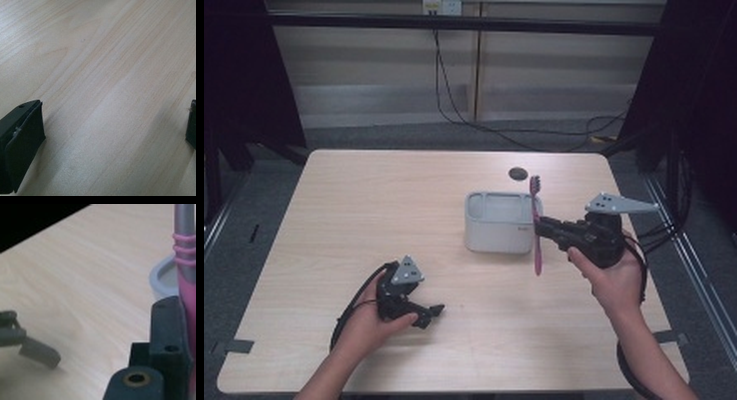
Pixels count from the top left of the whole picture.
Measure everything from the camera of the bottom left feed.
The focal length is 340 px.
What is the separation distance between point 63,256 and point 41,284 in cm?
7.2

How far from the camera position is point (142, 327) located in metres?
0.374

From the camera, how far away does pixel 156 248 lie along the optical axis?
1.623ft

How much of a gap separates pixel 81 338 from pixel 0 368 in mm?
93

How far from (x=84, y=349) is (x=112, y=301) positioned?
0.079 m

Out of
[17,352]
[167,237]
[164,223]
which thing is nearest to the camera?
[17,352]

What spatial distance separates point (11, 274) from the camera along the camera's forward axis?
563 mm

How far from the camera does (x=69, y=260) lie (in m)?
0.543

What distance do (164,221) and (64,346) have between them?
28.1 centimetres

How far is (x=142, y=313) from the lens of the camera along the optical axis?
393 mm

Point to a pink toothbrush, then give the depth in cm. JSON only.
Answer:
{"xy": [190, 285], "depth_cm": 8.8}

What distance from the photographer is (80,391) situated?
0.335 m

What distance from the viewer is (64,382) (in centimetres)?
35.2

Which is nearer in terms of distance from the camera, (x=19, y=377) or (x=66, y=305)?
(x=19, y=377)

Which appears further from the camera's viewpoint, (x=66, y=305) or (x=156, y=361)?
(x=66, y=305)

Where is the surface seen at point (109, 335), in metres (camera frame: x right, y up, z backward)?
(0.014, -0.037, -0.382)

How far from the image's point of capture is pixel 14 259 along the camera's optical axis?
0.601 meters

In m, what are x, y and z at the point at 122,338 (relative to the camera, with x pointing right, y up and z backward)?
(0.027, -0.040, -0.372)
